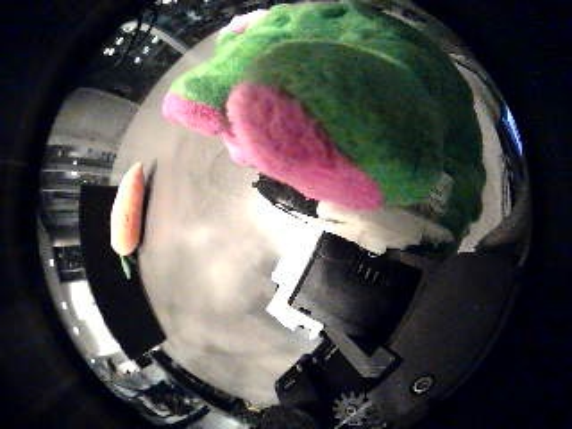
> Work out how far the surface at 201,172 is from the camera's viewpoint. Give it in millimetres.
109 mm.
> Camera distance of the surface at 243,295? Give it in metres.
0.095 m.
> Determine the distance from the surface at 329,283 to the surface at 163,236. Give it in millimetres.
187 mm.
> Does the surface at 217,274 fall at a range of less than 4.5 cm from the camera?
No.
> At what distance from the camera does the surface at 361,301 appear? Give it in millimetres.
68 mm.
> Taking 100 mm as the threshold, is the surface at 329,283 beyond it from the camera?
No.
